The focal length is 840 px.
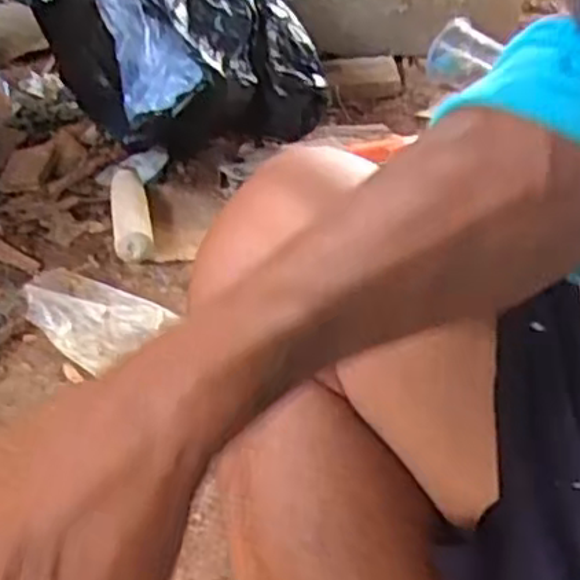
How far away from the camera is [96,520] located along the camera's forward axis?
0.650 ft

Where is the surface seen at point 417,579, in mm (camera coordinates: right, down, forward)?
(49, 112, 331)

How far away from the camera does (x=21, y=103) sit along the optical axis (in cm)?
111.6

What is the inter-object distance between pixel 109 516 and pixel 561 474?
0.636ft

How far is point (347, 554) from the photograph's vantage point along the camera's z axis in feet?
1.08

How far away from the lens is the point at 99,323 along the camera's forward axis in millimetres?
733

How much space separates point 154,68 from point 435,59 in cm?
41.7

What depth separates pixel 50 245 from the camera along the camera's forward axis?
33.41 inches

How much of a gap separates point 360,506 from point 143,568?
0.486 ft

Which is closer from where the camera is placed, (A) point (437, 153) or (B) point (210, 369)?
(B) point (210, 369)

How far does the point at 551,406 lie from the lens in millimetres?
337

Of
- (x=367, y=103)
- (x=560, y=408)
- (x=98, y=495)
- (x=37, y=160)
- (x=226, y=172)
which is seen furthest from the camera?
(x=367, y=103)

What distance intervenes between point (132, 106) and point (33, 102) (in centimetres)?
22.6

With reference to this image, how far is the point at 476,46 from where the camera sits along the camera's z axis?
44.02 inches

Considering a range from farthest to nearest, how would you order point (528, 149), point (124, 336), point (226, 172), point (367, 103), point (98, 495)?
point (367, 103) → point (226, 172) → point (124, 336) → point (528, 149) → point (98, 495)

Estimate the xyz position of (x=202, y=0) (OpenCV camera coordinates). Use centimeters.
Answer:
(-9.1, -30.0, 86.4)

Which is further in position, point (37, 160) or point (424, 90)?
point (424, 90)

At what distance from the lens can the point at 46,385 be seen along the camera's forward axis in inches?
26.09

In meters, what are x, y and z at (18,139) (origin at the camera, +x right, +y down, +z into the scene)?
(-0.338, -0.187, 1.035)

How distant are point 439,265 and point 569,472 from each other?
11.8cm

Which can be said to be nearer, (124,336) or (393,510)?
(393,510)

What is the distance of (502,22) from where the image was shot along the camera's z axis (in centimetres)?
124.8

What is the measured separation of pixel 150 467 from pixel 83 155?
0.82 m
